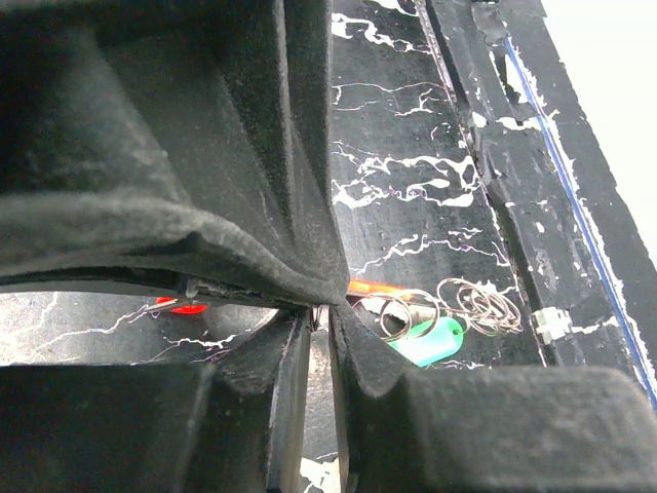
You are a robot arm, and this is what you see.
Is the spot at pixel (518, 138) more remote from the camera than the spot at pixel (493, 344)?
yes

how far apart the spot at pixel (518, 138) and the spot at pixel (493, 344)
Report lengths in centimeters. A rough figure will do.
17

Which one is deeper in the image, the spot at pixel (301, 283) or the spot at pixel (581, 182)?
spot at pixel (581, 182)

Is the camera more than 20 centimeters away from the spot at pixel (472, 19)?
yes

